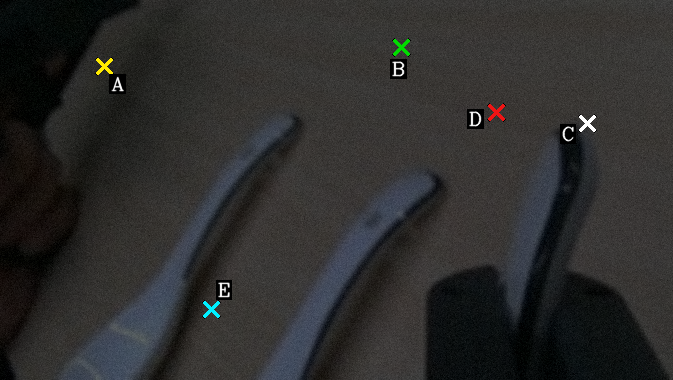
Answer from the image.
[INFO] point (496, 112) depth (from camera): 22.4 cm
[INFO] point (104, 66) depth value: 51.6 cm
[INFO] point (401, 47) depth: 27.5 cm
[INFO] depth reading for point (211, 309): 29.4 cm
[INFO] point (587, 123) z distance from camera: 19.7 cm
